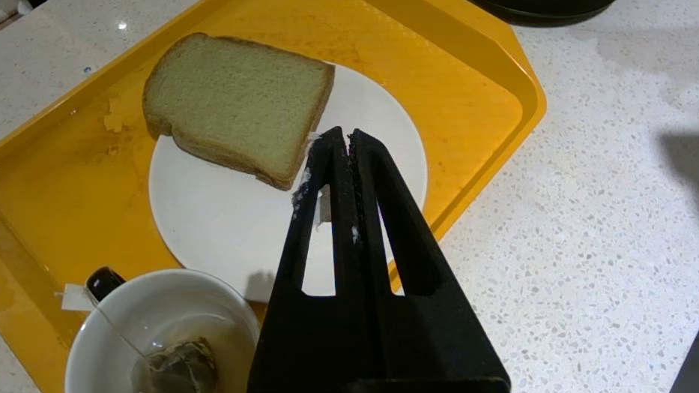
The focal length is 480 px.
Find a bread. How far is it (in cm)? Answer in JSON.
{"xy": [237, 105], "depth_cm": 37.5}
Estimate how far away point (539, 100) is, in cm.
39.6
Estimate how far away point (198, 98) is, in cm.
37.2
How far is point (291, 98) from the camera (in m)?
0.380
